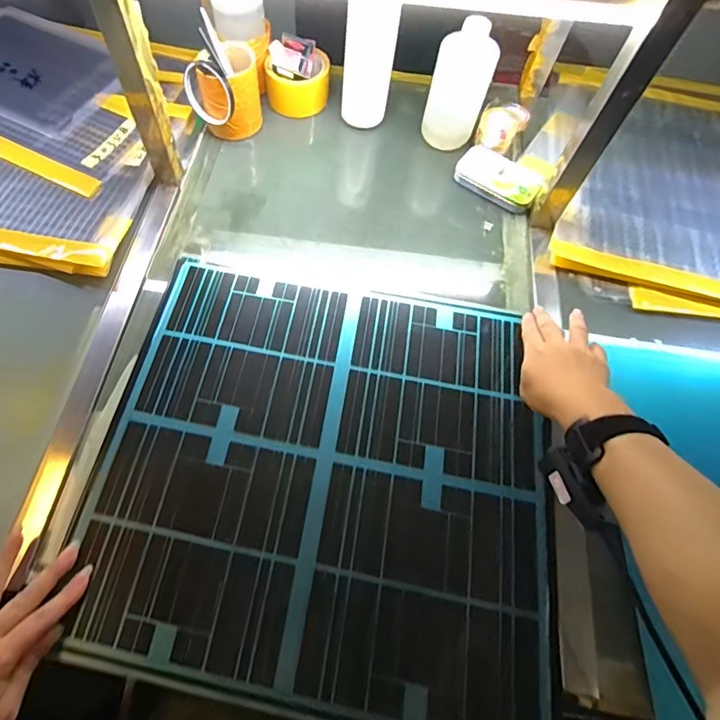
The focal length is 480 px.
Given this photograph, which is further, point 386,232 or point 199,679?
point 386,232

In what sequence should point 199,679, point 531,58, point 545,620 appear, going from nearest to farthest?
1. point 199,679
2. point 545,620
3. point 531,58

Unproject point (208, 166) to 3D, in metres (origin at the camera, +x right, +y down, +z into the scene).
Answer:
(-0.217, -0.277, 0.645)

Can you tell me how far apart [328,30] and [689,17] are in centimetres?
44.4

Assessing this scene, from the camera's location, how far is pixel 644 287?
62.3 cm

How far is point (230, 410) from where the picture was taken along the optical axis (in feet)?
1.68

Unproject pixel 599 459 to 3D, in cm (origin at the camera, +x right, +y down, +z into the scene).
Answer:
(17.7, 7.1, 39.2)

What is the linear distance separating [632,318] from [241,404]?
47.9 centimetres

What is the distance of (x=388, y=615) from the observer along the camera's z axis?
0.46 metres

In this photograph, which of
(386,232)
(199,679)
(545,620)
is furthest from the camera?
(386,232)

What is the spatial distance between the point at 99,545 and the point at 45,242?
1.127 feet

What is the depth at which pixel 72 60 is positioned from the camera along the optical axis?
681mm

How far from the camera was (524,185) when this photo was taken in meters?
0.65

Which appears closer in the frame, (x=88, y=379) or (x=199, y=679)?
(x=199, y=679)

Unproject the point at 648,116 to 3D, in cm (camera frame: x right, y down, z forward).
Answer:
(43.7, -37.6, 74.5)

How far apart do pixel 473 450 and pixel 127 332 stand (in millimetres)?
400

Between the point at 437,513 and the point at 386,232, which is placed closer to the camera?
the point at 437,513

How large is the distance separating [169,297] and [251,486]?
9.59 inches

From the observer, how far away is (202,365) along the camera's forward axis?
529 mm

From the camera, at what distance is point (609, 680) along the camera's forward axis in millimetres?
487

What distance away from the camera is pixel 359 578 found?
46.8cm

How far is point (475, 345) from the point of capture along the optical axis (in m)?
0.57

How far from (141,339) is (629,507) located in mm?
476
